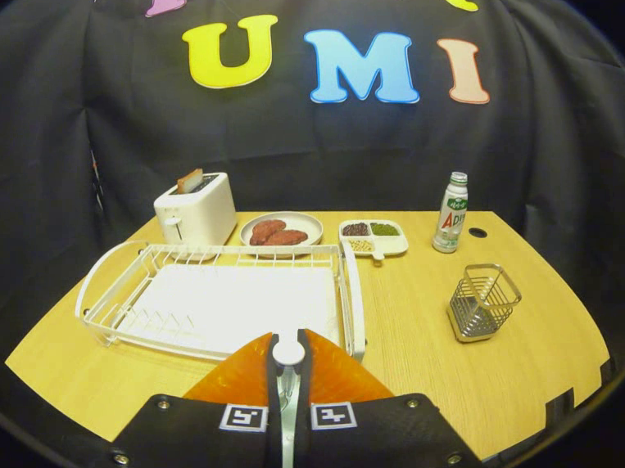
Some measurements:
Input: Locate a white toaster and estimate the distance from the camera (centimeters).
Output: (x=195, y=211), 50.0 centimeters
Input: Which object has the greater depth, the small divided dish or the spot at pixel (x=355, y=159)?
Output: the spot at pixel (x=355, y=159)
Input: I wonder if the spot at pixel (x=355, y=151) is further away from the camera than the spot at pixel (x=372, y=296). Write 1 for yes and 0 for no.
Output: 1
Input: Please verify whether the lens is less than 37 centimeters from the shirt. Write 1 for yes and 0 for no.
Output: shirt not found
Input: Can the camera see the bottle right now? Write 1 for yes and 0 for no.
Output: 1
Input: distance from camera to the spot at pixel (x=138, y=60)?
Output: 61.0 centimeters
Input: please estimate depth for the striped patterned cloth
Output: no striped patterned cloth in view
